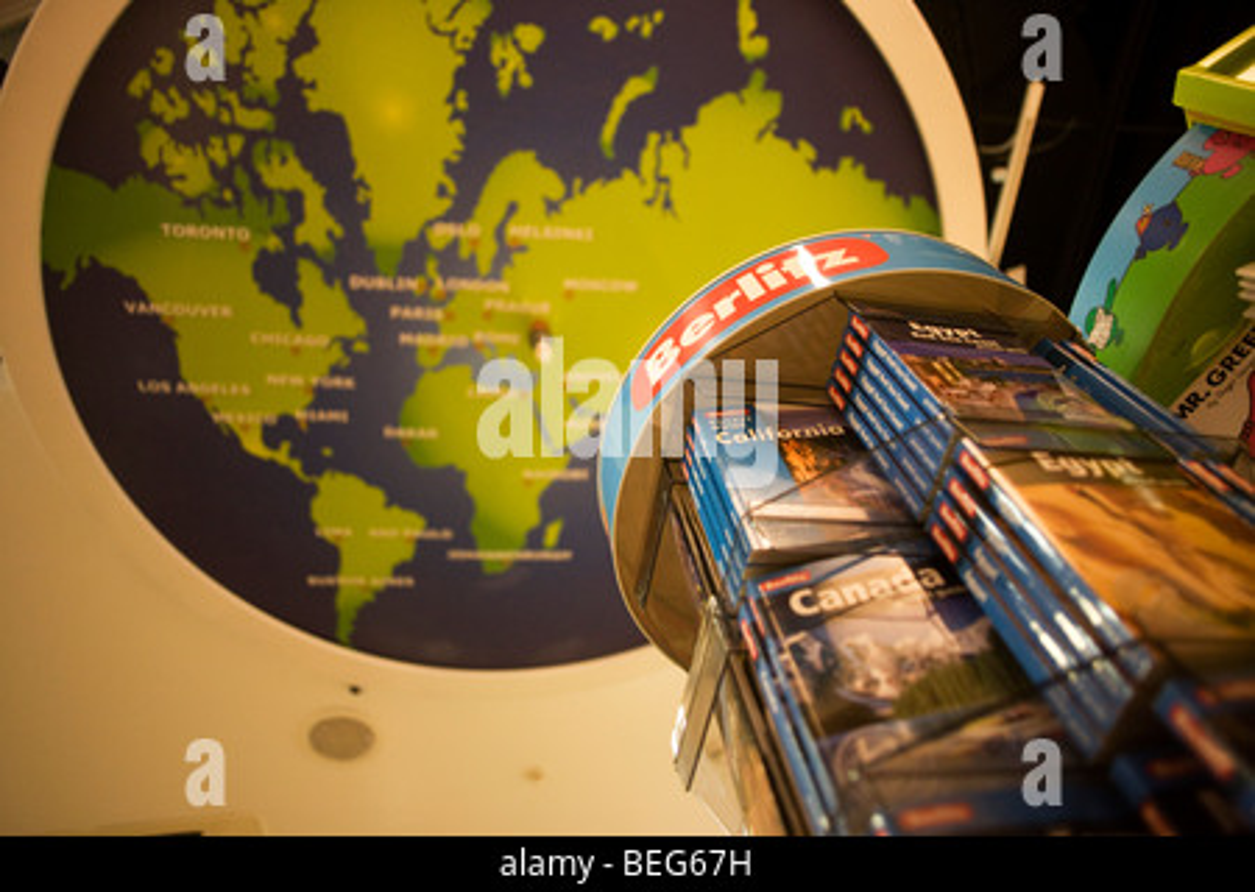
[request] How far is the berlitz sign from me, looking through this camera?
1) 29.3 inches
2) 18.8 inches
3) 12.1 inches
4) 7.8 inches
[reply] 2)
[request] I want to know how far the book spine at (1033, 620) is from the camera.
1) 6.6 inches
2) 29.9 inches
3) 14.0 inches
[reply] 3)
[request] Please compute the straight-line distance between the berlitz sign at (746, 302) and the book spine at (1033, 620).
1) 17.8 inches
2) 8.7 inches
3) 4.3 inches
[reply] 2)
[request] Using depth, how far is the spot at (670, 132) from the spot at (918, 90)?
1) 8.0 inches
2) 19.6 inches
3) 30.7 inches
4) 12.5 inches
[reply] 1)
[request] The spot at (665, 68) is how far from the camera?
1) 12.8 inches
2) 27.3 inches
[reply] 2)
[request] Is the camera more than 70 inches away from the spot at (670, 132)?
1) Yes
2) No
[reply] 2)
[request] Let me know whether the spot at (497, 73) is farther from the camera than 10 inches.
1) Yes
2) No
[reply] 1)
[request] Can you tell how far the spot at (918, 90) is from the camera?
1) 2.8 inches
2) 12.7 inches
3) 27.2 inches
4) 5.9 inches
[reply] 3)
